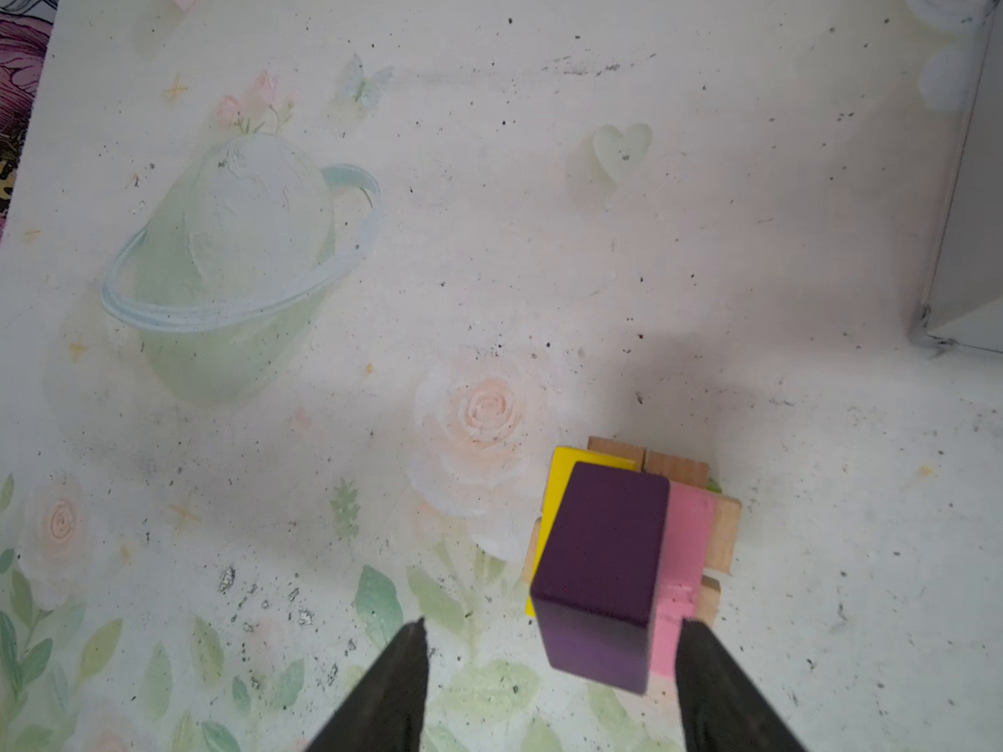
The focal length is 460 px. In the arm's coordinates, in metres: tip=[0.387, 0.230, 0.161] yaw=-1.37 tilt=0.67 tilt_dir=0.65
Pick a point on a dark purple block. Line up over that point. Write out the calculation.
Dark purple block: pixel (602, 562)
Spot straight below the gripper: (570, 619)
Gap right in the image ≈ 0.005 m
Gap up in the image ≈ 0.011 m
Image right, in the arm's axes = (cos(yaw), sin(yaw)) = (cos(-1.37), sin(-1.37)) = (0.199, -0.980)
Image up, in the arm's axes = (-sin(yaw), cos(yaw)) = (0.980, 0.199)
Move = gap right · image right + gap up · image up = 0.005 · (0.199, -0.980) + 0.011 · (0.980, 0.199) = (0.012, -0.003) m
New position = tip + move = (0.387, 0.230) + (0.012, -0.003) = (0.399, 0.227) m
Distance to move = √(0.012² + (-0.003)²) = 0.012 m
Lined up before the move (within 0.02 m)? 0.012 < 0.02, so yes
